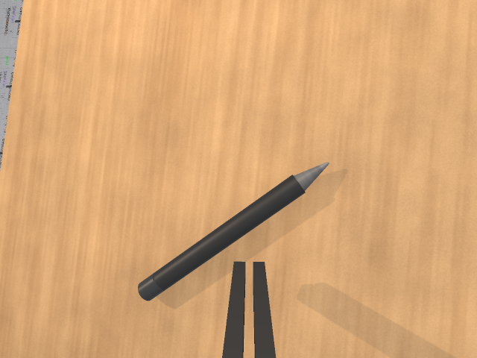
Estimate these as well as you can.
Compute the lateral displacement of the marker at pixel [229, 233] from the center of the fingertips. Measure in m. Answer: 0.011 meters left, approximately.
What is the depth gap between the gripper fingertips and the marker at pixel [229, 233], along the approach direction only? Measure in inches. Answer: 0.5 inches along the approach axis.
